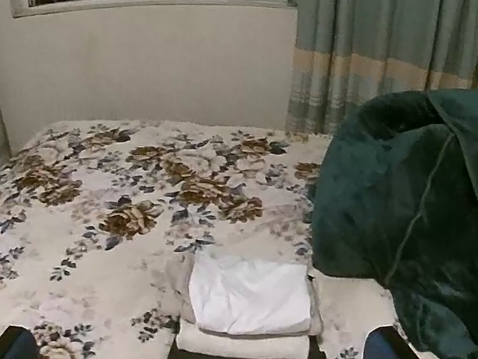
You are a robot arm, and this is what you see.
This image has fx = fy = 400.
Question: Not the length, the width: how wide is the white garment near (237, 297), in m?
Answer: 0.222 m

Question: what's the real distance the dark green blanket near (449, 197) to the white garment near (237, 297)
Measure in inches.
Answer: 23.2 in

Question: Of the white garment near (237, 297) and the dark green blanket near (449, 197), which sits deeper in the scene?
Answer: the dark green blanket

